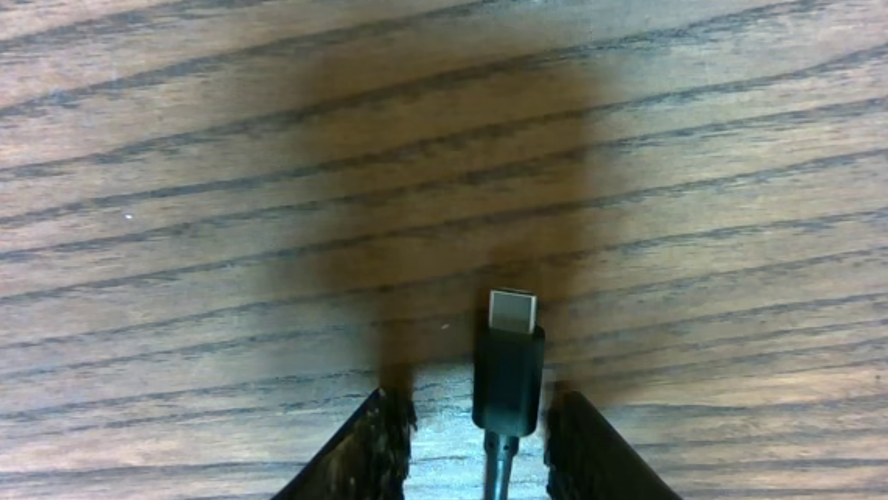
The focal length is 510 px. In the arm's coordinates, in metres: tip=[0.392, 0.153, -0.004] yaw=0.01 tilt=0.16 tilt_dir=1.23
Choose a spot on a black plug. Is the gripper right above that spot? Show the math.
Black plug: at (513, 338)
Going straight down, the gripper lands at: (488, 415)
Offset right in the picture: about 0.004 m
Offset up in the picture: about 0.018 m
Picture right, in the arm's axes = (cos(yaw), sin(yaw)) = (cos(0.01), sin(0.01)) = (1.000, 0.010)
Picture up, in the arm's axes = (-sin(yaw), cos(yaw)) = (-0.010, 1.000)
Move = offset right * picture right + offset up * picture up = 0.004 * (1.000, 0.010) + 0.018 * (-0.010, 1.000) = (0.004, 0.018) m
New position = tip + move = (0.392, 0.153) + (0.004, 0.018) = (0.396, 0.171) m
Distance to move = sqrt(0.004^2 + 0.018^2) = 0.018 m
Lined up (within 0.02 m)? 0.018 < 0.02, so yes
